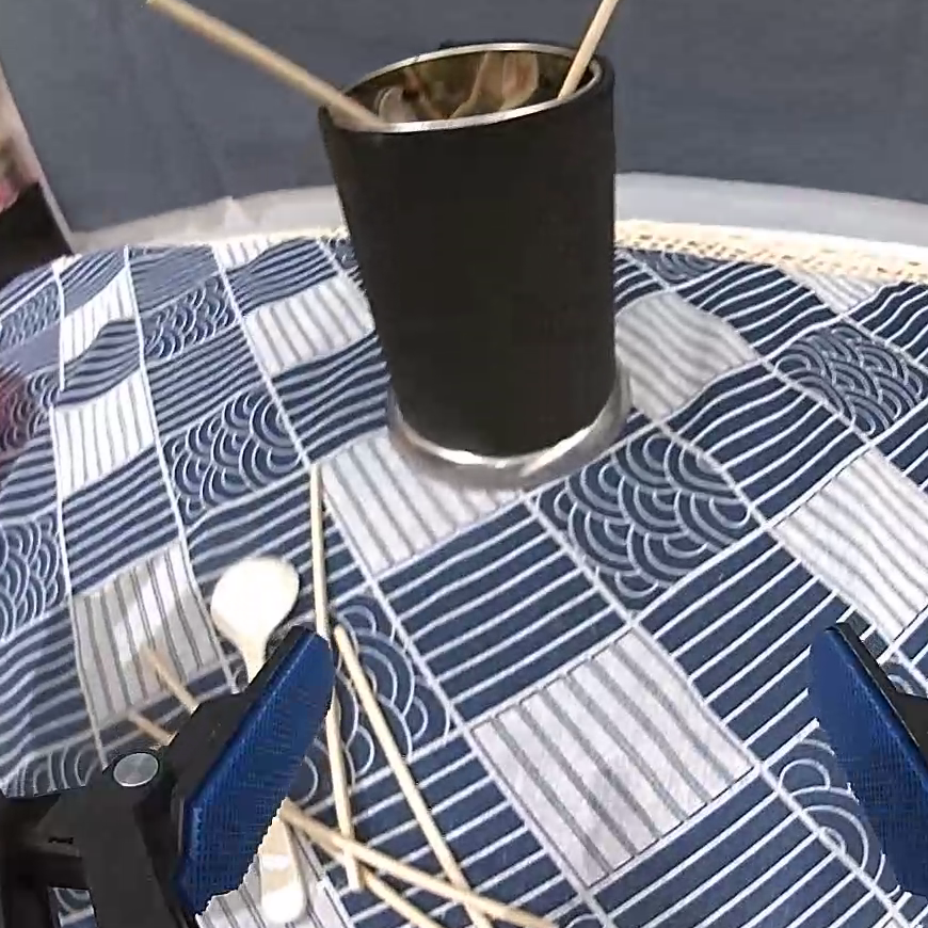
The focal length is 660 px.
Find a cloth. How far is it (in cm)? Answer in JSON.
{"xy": [584, 654], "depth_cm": 23.7}
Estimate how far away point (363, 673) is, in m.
0.23
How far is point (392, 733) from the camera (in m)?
0.22
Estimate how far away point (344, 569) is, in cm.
26.5
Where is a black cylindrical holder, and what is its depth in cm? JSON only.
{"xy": [483, 226], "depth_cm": 20.0}
